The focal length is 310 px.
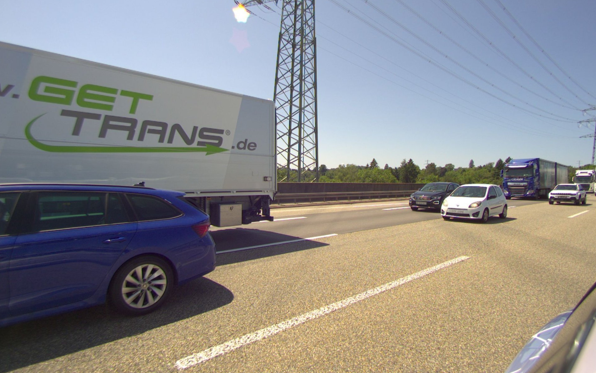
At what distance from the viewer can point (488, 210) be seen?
12.3m

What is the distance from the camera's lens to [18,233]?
279cm

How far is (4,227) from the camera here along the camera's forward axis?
2.88 meters

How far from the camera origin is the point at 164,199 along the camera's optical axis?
3838mm

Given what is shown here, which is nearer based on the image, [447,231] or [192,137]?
[192,137]

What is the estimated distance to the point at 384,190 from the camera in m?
28.0

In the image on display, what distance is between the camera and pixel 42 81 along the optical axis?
5.26 metres

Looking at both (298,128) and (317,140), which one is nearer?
(298,128)

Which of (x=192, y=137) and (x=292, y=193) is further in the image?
(x=292, y=193)

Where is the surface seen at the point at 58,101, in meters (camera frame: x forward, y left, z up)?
(5.38, 4.21, 1.44)

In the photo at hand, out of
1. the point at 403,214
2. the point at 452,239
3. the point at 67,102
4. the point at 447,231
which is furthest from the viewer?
the point at 403,214

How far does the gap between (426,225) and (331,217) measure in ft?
12.8

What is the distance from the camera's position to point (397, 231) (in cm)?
971

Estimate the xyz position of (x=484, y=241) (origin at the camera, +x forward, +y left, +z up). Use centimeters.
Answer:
(811, -482, -136)

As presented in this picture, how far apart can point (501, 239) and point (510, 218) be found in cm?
584

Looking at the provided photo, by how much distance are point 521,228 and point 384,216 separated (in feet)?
16.1

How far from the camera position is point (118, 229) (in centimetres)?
335

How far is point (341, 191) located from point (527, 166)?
18.9 metres

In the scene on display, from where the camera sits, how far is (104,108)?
5849mm

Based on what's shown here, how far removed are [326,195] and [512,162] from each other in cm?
2089

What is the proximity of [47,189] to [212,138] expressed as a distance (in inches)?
172

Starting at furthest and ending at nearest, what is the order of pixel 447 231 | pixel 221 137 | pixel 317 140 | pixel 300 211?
pixel 317 140 > pixel 300 211 > pixel 447 231 > pixel 221 137

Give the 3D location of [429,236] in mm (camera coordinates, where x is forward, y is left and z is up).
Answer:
(8870, -3730, -1356)
